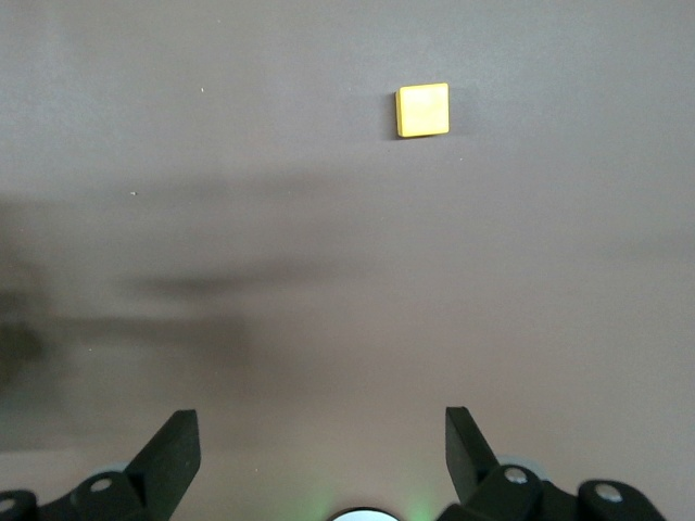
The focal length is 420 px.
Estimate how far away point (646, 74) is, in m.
0.467
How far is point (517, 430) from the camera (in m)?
0.612
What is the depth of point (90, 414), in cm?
61.8
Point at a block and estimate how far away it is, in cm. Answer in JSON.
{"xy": [424, 110], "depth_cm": 44.9}
